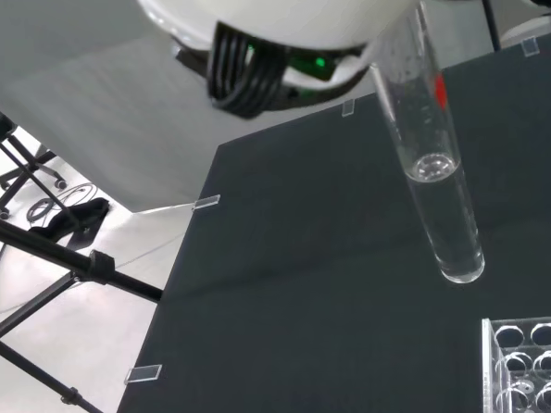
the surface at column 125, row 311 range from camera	6 ft.
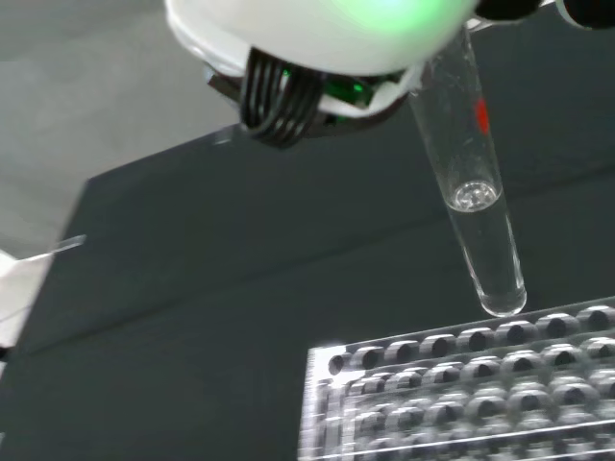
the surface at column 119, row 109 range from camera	5 ft.
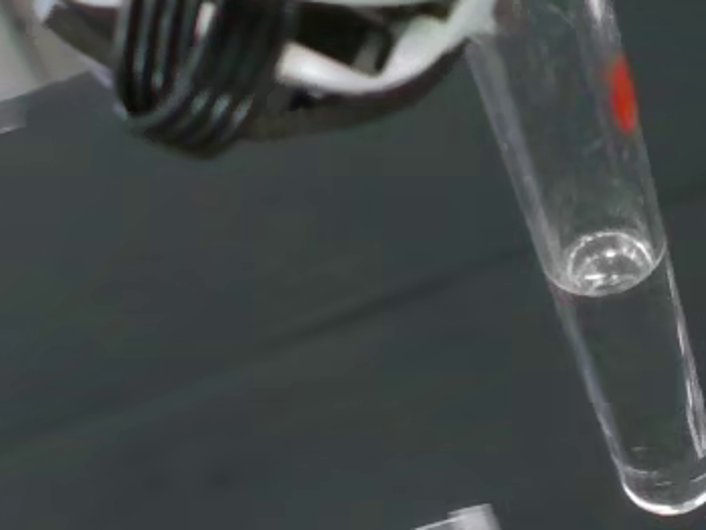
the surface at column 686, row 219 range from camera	2 ft.
